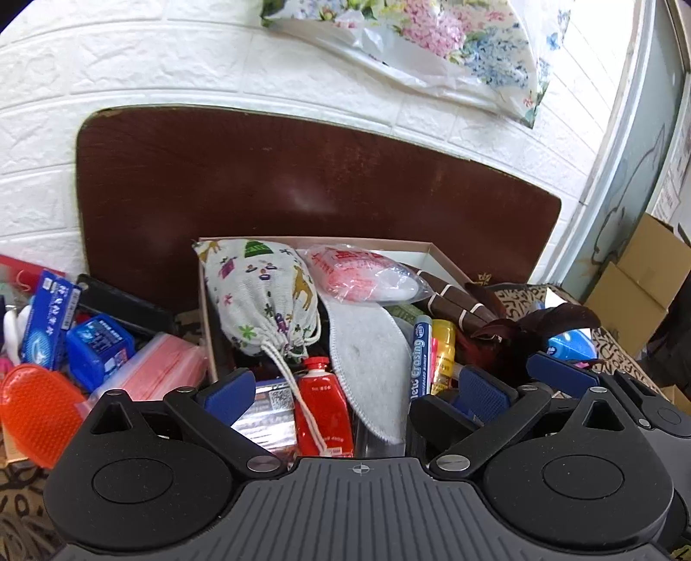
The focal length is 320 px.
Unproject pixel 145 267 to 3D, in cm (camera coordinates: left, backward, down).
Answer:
(25.0, -31.9, -3.0)

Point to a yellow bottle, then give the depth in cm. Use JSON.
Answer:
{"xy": [445, 350], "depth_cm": 30.0}

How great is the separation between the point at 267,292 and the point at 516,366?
244 mm

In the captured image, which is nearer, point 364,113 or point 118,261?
point 118,261

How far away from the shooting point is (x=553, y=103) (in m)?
0.484

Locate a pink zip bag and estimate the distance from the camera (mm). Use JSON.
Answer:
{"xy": [159, 367], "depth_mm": 240}

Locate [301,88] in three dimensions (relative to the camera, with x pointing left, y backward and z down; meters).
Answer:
(0.063, -0.303, -0.228)

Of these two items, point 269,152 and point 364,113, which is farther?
point 364,113

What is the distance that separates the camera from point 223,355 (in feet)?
0.701

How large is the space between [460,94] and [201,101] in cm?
33.1

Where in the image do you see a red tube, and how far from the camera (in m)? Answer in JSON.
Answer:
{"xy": [321, 406], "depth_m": 0.206}

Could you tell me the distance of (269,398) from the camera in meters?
0.208

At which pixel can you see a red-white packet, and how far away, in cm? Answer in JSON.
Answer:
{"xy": [367, 274], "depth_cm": 28.9}

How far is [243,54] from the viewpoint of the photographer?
24.9cm

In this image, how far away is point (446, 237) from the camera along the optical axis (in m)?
0.515

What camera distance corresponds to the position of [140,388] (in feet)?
0.710

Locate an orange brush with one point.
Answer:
(39,409)

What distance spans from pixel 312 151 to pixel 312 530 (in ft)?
1.177

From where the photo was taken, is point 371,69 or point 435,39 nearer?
point 435,39

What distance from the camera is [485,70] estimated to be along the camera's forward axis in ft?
1.128

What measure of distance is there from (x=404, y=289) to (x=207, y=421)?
0.245 meters

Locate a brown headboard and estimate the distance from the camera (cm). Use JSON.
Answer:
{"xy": [302, 185], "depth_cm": 35.7}

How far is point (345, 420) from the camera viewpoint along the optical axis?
0.679 feet
